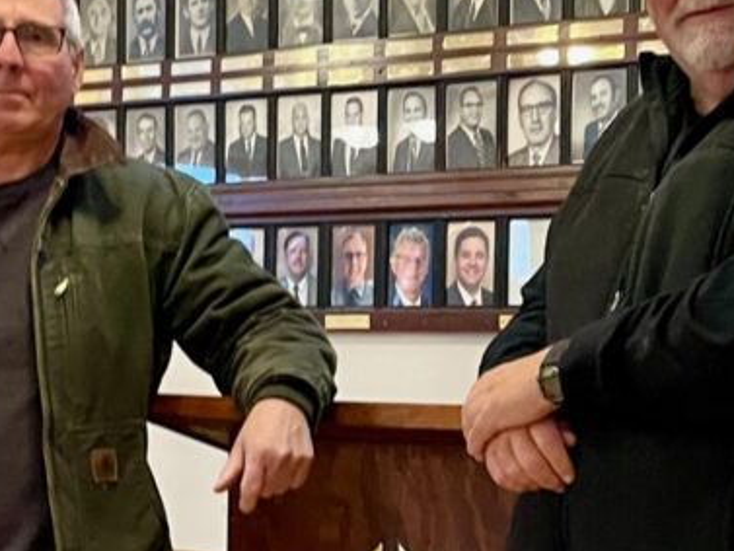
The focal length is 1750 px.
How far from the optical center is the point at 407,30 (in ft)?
11.0

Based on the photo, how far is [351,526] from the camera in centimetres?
186

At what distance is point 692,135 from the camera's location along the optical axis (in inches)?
57.9

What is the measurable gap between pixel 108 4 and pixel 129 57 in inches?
4.9

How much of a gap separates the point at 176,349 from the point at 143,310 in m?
1.71

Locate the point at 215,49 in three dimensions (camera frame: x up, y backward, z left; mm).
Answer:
(458, -3573, 308)

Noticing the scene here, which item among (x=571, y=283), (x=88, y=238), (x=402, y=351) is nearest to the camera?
(x=571, y=283)

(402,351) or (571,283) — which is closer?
(571,283)

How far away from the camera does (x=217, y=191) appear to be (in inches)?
140

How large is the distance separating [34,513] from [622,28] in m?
1.66

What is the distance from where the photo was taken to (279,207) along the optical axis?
11.4 ft

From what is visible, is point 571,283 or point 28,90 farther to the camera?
point 28,90

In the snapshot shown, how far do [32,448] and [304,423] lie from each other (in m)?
0.30

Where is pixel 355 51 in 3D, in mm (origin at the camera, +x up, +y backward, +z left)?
(433, -3400, 23)

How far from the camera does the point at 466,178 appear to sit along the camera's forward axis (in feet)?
10.6

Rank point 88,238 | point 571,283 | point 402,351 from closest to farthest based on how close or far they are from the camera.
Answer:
point 571,283 < point 88,238 < point 402,351

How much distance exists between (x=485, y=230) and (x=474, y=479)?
1496mm

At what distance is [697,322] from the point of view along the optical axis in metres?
1.28

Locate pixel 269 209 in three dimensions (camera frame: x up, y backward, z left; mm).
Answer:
(131, -3478, 193)

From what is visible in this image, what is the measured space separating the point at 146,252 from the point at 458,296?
1389 millimetres

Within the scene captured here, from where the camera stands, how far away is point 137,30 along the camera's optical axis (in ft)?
12.0

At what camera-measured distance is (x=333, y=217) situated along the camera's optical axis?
11.2 ft
